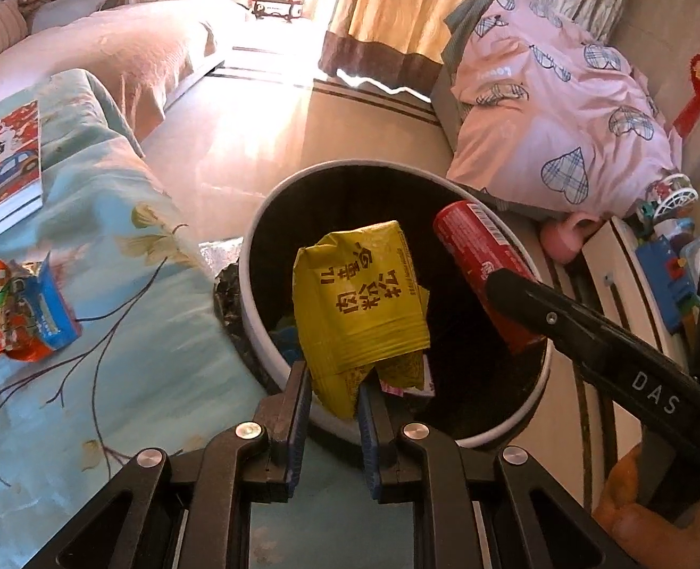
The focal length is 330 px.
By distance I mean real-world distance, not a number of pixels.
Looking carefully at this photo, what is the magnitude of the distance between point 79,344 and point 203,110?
1.26 m

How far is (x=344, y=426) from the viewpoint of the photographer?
0.416 feet

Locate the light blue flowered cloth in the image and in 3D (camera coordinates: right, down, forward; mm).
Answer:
(80,416), at (-133, 66, 112)

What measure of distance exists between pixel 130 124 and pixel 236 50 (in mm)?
1242

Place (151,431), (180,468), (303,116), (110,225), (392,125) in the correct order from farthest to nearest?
(392,125) > (303,116) > (110,225) > (151,431) > (180,468)

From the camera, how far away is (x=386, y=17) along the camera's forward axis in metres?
1.27

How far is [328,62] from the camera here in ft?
4.75

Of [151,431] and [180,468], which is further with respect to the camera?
[151,431]

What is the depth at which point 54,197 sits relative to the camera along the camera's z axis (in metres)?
0.16

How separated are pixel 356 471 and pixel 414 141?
4.580ft

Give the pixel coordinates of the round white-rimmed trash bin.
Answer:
(260, 320)

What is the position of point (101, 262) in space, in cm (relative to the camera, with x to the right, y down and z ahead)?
(-14.8, -1.4, 15.6)

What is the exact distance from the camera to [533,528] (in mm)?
43

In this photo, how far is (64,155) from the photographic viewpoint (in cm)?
18.9

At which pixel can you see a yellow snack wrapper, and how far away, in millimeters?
(361,299), 104 millimeters

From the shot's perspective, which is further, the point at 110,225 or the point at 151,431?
the point at 110,225

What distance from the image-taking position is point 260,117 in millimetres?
1139

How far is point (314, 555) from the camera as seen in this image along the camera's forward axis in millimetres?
109

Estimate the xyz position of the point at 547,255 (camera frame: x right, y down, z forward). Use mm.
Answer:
(770, -112, 1109)

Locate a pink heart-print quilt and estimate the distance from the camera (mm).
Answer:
[558, 113], 799 mm

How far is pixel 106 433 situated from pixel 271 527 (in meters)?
0.09
